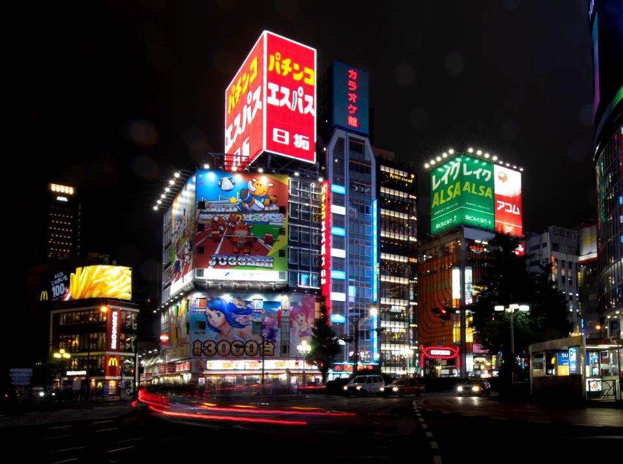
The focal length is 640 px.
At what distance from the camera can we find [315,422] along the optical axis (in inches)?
845

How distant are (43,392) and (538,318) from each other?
44.5 meters

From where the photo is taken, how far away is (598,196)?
64.9m

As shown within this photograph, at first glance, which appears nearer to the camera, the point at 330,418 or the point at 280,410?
the point at 330,418

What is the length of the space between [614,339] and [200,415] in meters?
21.7

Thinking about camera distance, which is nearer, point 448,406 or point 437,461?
point 437,461

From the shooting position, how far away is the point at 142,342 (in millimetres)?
57375

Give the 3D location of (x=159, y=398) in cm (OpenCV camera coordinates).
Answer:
(-826, 905, 3472)

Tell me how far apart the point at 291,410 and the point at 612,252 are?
129 ft

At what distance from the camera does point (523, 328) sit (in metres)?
50.4

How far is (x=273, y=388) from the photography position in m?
64.4

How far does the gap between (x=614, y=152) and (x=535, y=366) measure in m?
28.4

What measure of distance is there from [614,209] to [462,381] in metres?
23.4

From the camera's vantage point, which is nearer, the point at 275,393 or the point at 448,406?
the point at 448,406

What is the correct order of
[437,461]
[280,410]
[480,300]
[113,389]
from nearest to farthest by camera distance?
[437,461] → [280,410] → [480,300] → [113,389]

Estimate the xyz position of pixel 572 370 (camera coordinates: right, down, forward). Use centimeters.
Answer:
(1367, 729, 3356)

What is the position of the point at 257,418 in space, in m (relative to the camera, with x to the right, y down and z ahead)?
(-2.02, 6.96, 23.89)

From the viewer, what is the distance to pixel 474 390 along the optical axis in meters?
50.9

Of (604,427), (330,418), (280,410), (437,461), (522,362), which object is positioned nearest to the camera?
(437,461)

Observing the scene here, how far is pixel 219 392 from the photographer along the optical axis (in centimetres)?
6012

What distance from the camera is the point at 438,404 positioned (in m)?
36.0

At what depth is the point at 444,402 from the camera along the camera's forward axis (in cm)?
3897

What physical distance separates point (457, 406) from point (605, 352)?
828cm
